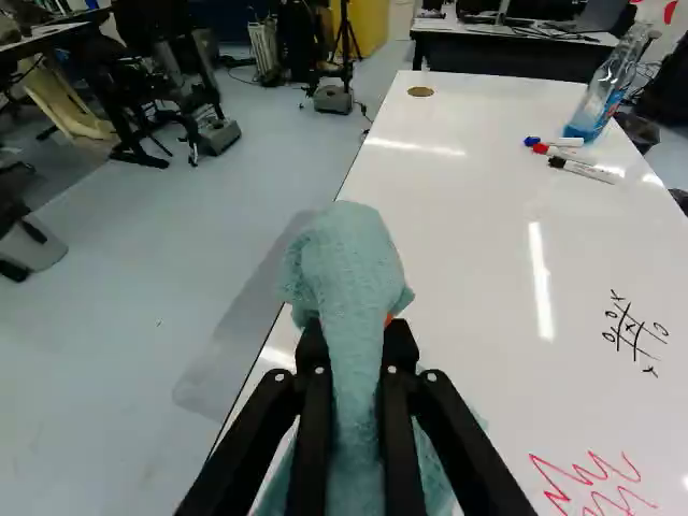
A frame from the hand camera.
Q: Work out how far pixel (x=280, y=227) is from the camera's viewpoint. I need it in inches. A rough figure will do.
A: 60
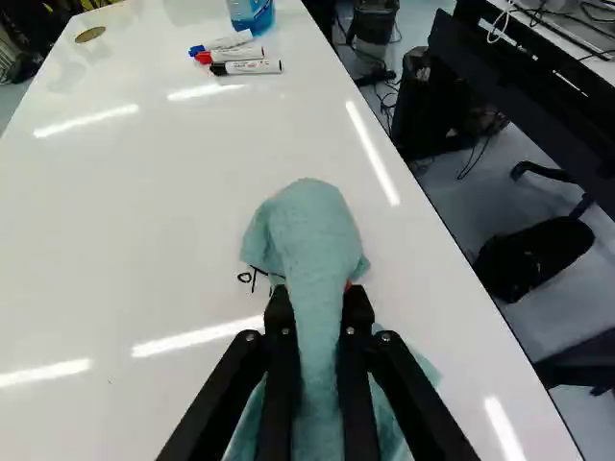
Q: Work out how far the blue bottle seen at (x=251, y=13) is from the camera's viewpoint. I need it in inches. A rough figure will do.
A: 16
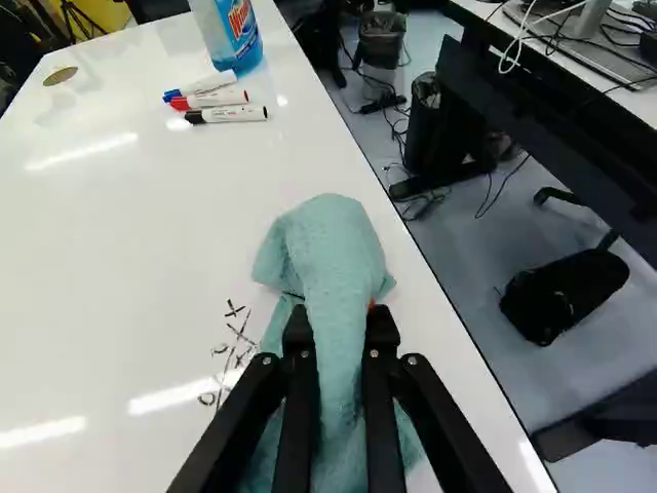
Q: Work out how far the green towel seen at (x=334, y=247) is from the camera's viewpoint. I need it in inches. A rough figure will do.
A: 6
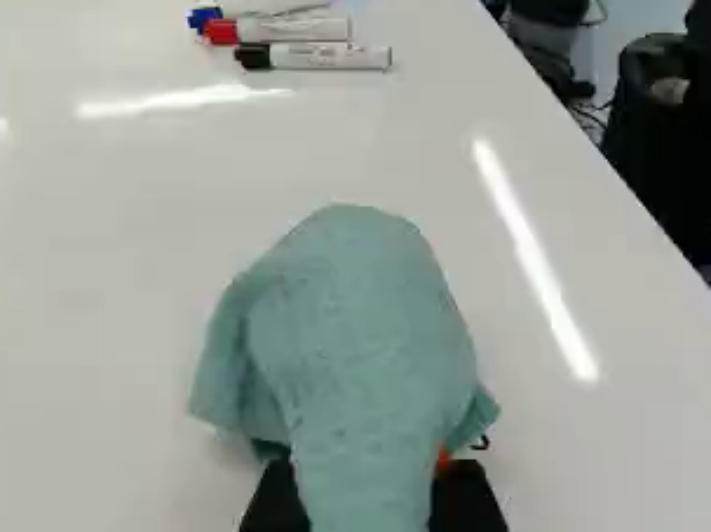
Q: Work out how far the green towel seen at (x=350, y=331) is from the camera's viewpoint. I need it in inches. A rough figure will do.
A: 6
